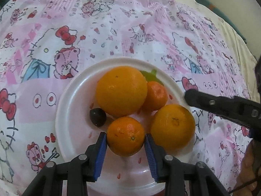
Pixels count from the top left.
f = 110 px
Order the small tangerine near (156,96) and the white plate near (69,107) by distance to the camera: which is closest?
Should be the white plate.

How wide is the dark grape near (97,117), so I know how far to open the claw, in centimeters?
Best guess: 2.1 centimeters.

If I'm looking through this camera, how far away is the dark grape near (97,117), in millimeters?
133 millimeters or so.

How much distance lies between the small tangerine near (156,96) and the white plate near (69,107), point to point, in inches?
Roughly 4.4 inches in a straight line.

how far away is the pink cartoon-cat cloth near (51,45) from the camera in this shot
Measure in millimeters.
Close to 140 millimeters.

